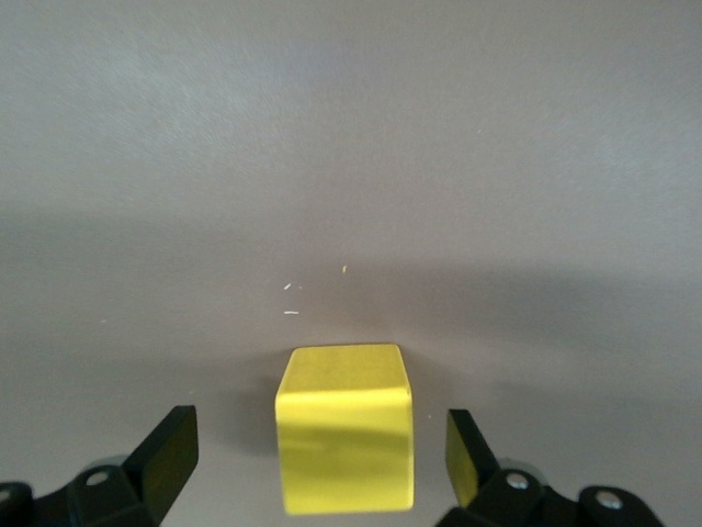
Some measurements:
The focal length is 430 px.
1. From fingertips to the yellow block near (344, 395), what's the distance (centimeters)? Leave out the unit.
1.8
